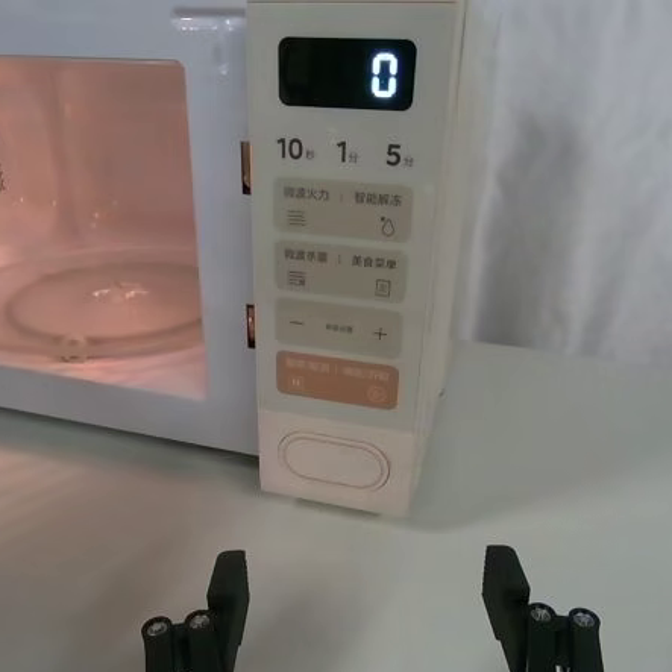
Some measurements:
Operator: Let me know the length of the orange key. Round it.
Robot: about 6 cm
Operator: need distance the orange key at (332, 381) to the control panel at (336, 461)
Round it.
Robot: about 5 cm
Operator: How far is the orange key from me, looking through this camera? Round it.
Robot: about 28 cm
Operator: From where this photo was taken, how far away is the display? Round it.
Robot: about 22 cm
